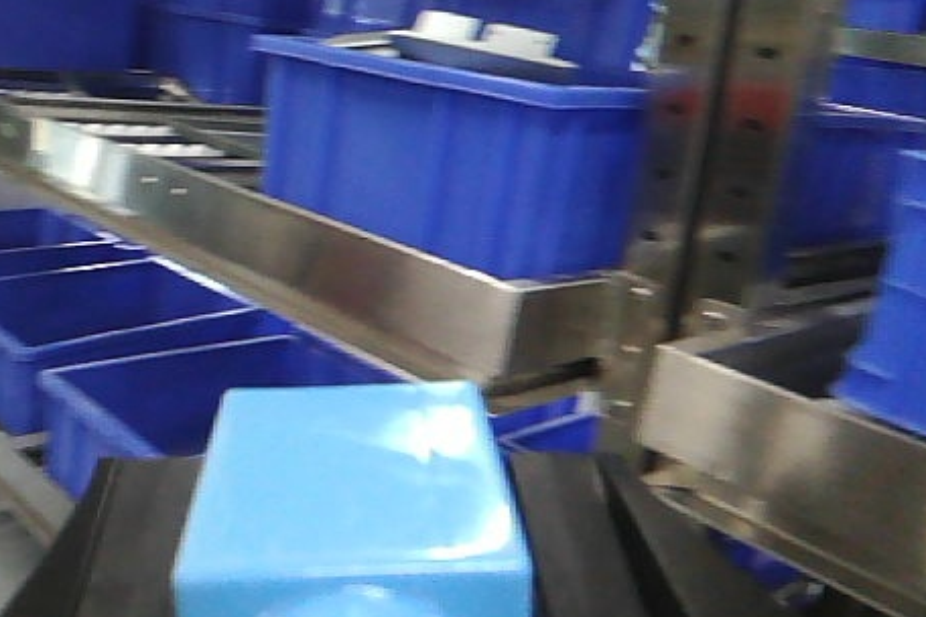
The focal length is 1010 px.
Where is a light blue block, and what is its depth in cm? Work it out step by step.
Pixel: (356, 516)
Opposite edges: (175, 579), (533, 579)
Size in pixels = 533 − 175 = 358 px
Real size ≈ 3.1 cm
Distance = focal length × real size ÷ size in pixels = 1010 × 3.1 ÷ 358 = 8.7 cm
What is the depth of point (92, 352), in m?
1.604
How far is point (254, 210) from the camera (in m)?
0.974
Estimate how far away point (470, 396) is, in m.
0.116
